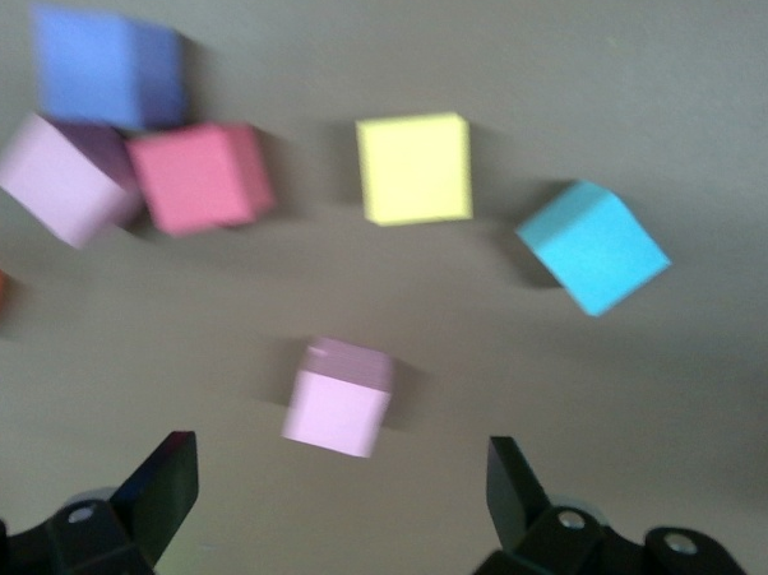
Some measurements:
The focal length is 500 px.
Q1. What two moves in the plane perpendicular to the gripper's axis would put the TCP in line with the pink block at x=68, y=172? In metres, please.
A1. Left by 0.189 m / up by 0.115 m

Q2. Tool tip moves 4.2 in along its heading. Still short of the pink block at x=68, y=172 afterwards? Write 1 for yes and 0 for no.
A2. 1

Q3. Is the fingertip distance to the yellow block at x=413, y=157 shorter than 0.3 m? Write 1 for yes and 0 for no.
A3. 1

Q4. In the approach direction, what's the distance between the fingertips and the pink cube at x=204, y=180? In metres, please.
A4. 0.161 m

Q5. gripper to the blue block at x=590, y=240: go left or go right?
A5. Right

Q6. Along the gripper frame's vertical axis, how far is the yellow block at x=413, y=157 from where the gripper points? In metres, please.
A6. Up by 0.120 m

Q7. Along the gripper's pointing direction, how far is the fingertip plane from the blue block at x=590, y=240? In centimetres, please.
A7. 14.7 cm

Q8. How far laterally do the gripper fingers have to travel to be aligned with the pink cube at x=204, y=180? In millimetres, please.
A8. Left by 98 mm

